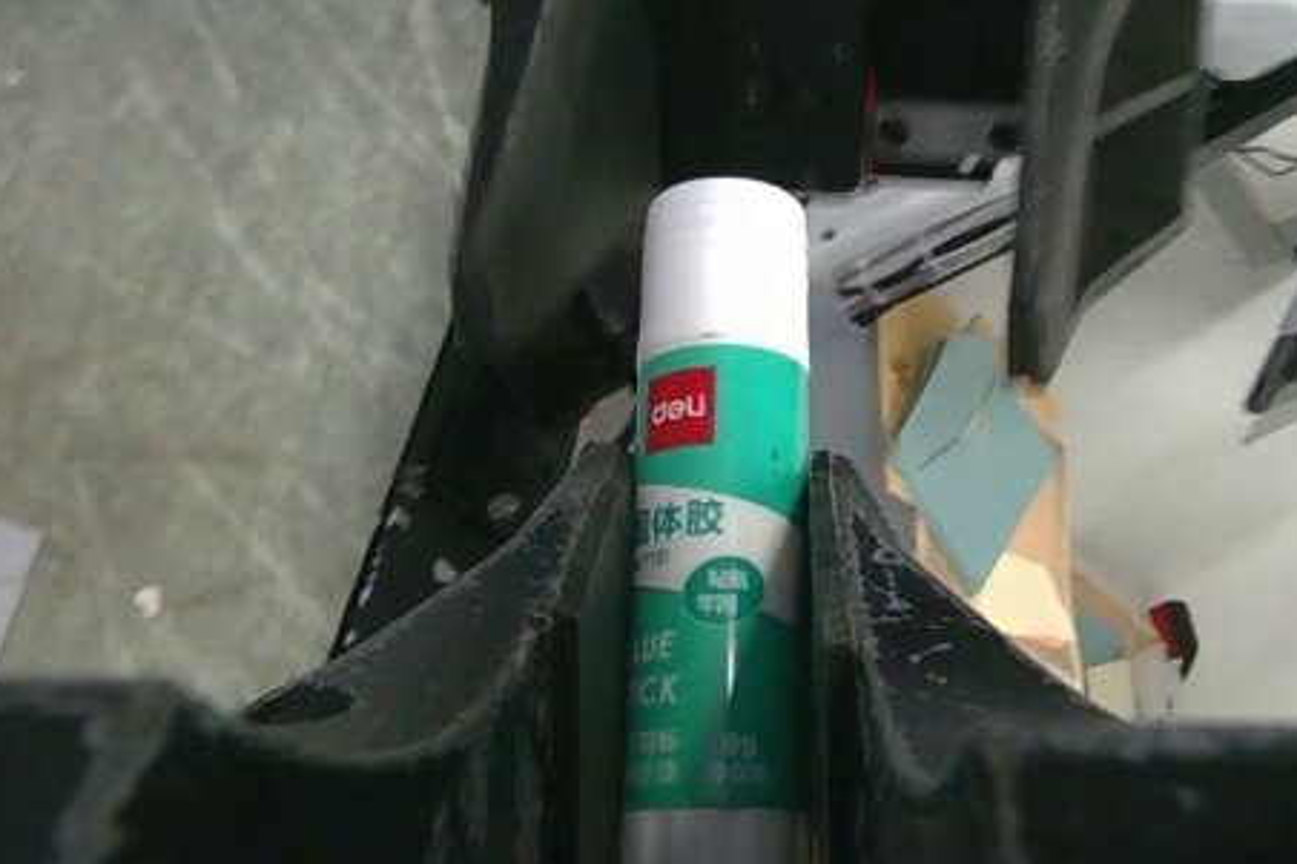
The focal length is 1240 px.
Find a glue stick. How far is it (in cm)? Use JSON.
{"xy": [698, 368], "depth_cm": 13.5}
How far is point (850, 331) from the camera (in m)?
0.928
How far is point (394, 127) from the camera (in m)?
0.648
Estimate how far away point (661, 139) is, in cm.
22.2
